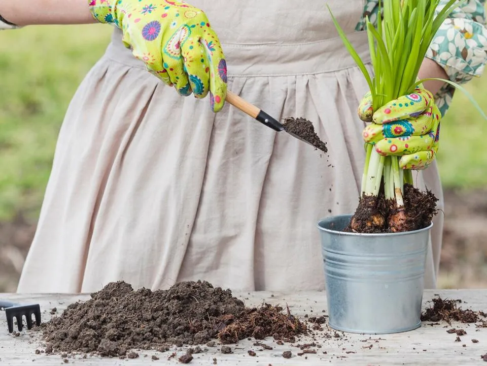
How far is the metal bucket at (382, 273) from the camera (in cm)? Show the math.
Edge pixels: (351, 214), (351, 332)
Physical size ~ 13.6 cm
Apparent size = 332 - 214 = 118 px
Focal length ~ 1560 px
Distance = focal length * physical size / apparent size = 1560 * 13.6 / 118 = 179.8 cm
